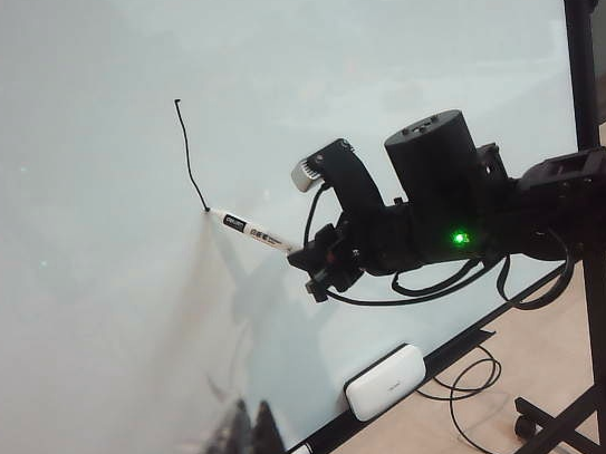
**Camera distance of the surface at <259, 210>? Use mm. Reply in plain English.**
The camera is 604 mm from the surface at <259, 210>.

**Camera distance of the surface at <528, 433>? Use mm. Reply in plain English.**
The camera is 1376 mm from the surface at <528, 433>.

**Camera distance of the surface at <343, 202>? Use mm. Reply in plain English.**
The camera is 448 mm from the surface at <343, 202>.

**Camera distance of the surface at <411, 28>? Use mm. Reply in plain English.**
The camera is 643 mm from the surface at <411, 28>.

**Camera distance of the surface at <37, 257>? Use mm. Reply in plain English.**
The camera is 502 mm from the surface at <37, 257>.

**Camera distance of the surface at <395, 219>? Use mm. Reply in plain English.**
The camera is 426 mm from the surface at <395, 219>.

